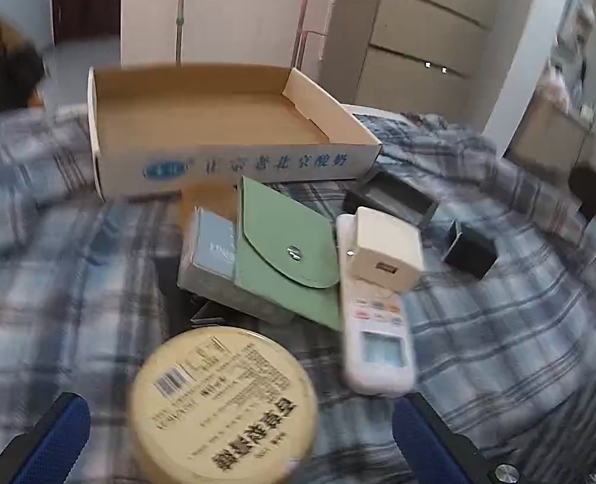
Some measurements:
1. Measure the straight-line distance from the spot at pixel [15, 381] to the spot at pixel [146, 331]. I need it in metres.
around 0.08m
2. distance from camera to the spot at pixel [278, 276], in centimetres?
around 19cm
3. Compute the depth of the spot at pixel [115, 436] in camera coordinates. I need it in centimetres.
around 13cm
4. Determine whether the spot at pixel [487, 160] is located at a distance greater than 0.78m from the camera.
no
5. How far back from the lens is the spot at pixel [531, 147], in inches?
around 68in
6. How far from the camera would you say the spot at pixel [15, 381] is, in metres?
around 0.13m
